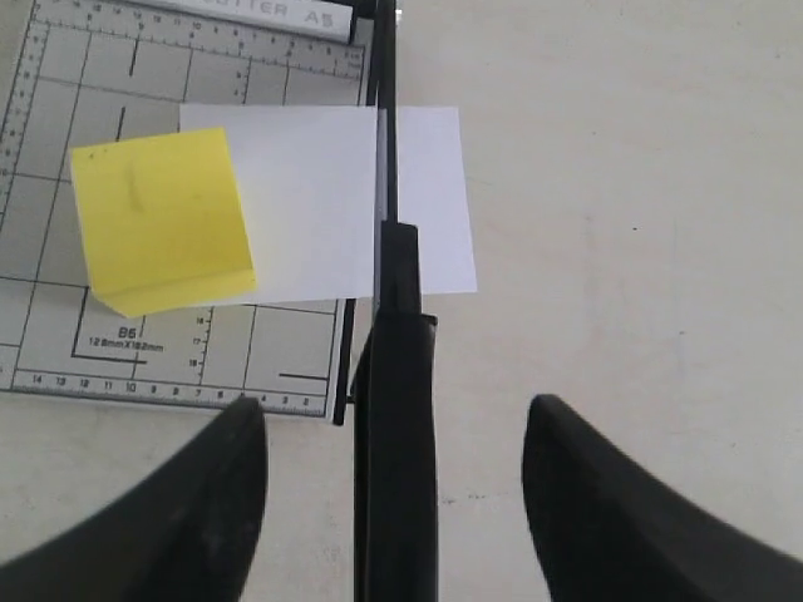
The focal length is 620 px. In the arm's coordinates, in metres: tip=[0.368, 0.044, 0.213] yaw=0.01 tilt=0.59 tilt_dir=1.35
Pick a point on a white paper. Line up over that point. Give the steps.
White paper: at (305, 159)
Going straight down, the gripper lands at: (364, 428)
Offset right in the picture ≈ -0.019 m
Offset up in the picture ≈ 0.133 m
Picture right, in the arm's axes = (cos(yaw), sin(yaw)) = (cos(0.01), sin(0.01)) = (1.000, 0.010)
Picture up, in the arm's axes = (-sin(yaw), cos(yaw)) = (-0.010, 1.000)
Move = offset right × picture right + offset up × picture up = -0.019 × (1.000, 0.010) + 0.133 × (-0.010, 1.000) = (-0.020, 0.133) m
Goal = tip + move = (0.368, 0.044) + (-0.020, 0.133) = (0.348, 0.177) m
Distance to move = √((-0.020)² + 0.133²) = 0.134 m
Lined up before moving (within 0.02 m)? 0.134 ≥ 0.02, so no
